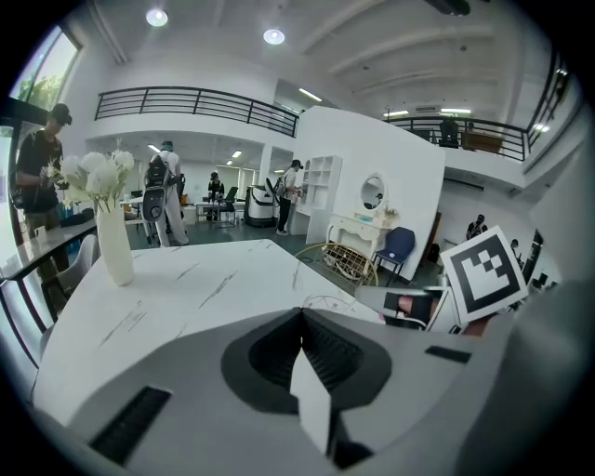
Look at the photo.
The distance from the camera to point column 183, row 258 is 1.2 feet.
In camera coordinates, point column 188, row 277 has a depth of 1.0 feet.
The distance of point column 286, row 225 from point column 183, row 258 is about 9.9 feet.
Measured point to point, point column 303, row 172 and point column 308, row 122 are 5.2 feet apart.
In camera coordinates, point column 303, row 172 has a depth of 10.6 feet.
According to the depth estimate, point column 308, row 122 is 10.4 feet from the camera.
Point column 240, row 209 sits 13.1 feet from the camera.
